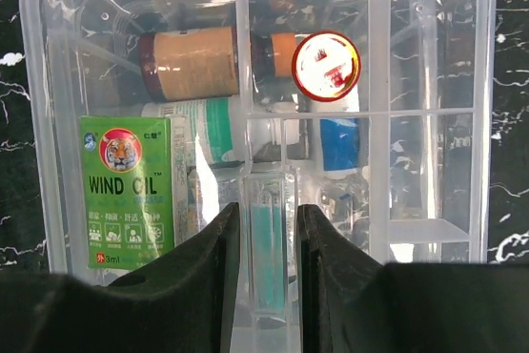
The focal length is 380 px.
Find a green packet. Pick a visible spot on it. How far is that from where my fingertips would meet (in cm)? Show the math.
Where the fingertips would meet: at (271, 210), depth ~ 14.9 cm
Green packet: at (132, 156), depth ~ 12.7 cm
Forward = object depth - fingertip depth = 12.7 - 14.9 = -2.2 cm
Right of the fingertips ~ -4.6 cm
Down from the fingertips ~ -2.0 cm
Total distance = sqrt(forward**2 + right**2 + down**2) = sqrt((-2.2)**2 + (-4.6)**2 + (-2.0)**2) = 5.5 cm
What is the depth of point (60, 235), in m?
0.14
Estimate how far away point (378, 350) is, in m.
0.04
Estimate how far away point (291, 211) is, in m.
0.15
